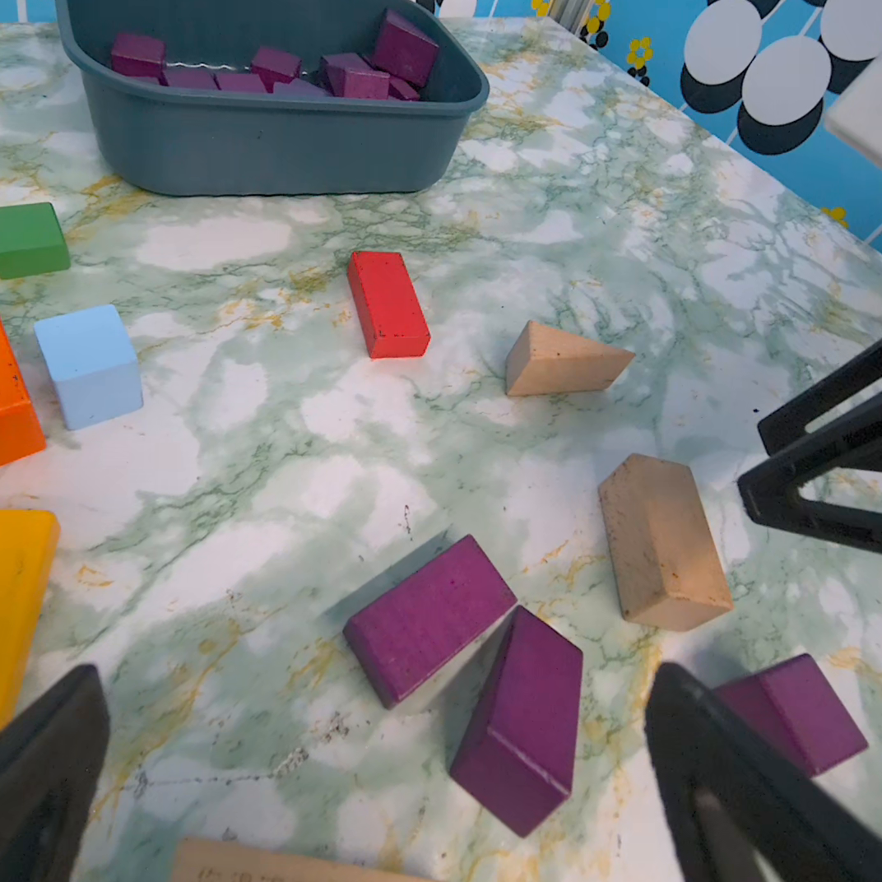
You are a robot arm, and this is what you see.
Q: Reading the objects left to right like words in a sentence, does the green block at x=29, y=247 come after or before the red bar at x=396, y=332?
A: before
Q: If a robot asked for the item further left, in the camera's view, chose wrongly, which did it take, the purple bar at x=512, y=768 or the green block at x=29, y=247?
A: the purple bar
